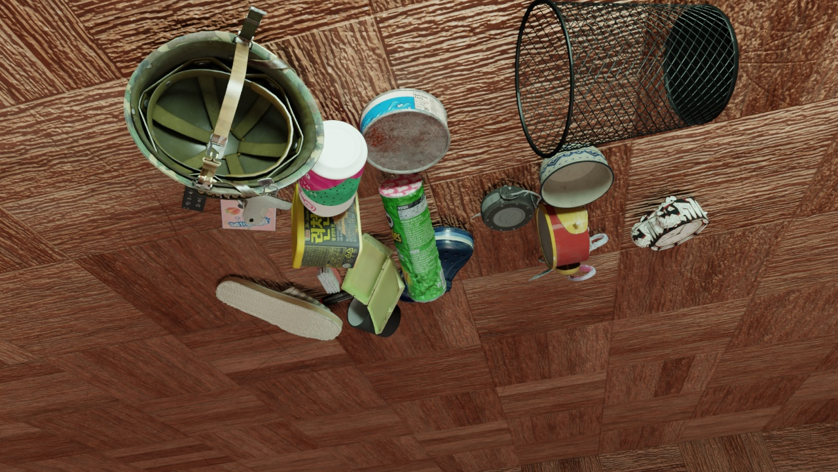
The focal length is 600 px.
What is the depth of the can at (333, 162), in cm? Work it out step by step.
Opposite edges: (352, 126), (316, 214)
Physical size parallel to the image plane ≈ 13.9 cm
Size in pixels = sqrt((352 - 316)^2 + (214 - 126)^2) = 95 px
Distance from the camera = focal length * physical size / size in pixels = 600 * 13.9 / 95 = 87.8 cm
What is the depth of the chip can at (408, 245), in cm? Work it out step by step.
Opposite edges: (398, 175), (427, 302)
Physical size parallel to the image plane ≈ 21.8 cm
Size in pixels = sqrt((427 - 398)^2 + (302 - 175)^2) = 130 px
Distance from the camera = focal length * physical size / size in pixels = 600 * 21.8 / 130 = 100.6 cm
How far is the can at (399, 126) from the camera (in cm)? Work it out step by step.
Opposite edges: (360, 131), (449, 131)
Physical size parallel to the image plane ≈ 12.8 cm
Size in pixels = 449 - 360 = 89 px
Distance from the camera = focal length * physical size / size in pixels = 600 * 12.8 / 89 = 86.3 cm
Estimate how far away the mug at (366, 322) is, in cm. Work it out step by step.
Opposite edges: (347, 313), (400, 322)
Physical size parallel to the image plane ≈ 11.6 cm
Size in pixels = sqrt((400 - 347)^2 + (322 - 313)^2) = 54 px
Distance from the camera = focal length * physical size / size in pixels = 600 * 11.6 / 54 = 128.9 cm
